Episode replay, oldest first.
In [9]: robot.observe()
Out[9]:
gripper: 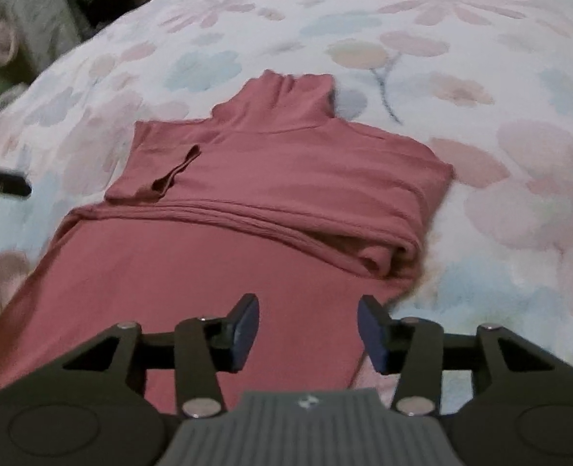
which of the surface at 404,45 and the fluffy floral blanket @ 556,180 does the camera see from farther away The surface at 404,45
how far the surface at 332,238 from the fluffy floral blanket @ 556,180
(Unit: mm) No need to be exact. Around 227 millimeters
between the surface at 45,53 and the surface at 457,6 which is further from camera The surface at 45,53
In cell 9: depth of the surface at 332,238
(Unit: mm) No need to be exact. Around 280 millimeters
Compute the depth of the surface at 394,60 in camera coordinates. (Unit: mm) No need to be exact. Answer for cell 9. Around 456 millimeters
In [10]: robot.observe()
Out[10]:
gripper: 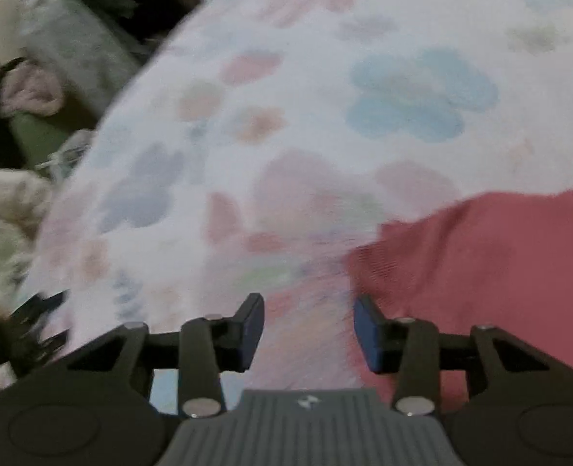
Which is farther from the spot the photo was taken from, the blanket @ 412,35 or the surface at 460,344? The blanket @ 412,35
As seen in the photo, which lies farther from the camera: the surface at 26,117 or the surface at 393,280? The surface at 26,117
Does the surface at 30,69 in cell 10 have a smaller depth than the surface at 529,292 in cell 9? No
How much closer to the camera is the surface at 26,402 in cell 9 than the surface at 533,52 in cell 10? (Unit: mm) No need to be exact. 207 millimeters
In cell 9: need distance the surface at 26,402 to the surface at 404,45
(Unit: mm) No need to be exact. Around 575 millimeters
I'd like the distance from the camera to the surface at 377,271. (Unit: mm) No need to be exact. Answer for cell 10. Around 227 millimeters
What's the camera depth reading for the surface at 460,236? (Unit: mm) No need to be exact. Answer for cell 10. Around 205 millimeters
